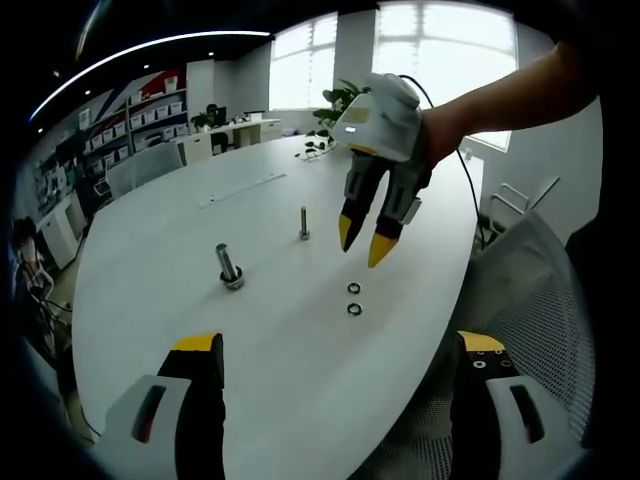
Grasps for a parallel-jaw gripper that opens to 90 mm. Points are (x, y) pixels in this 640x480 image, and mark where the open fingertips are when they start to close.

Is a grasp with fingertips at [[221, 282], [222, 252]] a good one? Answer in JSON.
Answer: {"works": true}

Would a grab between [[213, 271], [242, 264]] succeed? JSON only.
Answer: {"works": true}

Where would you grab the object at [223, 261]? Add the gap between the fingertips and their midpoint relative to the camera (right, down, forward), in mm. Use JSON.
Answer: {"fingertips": [[214, 270], [241, 261]], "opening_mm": 39, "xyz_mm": [-139, 28, 258]}

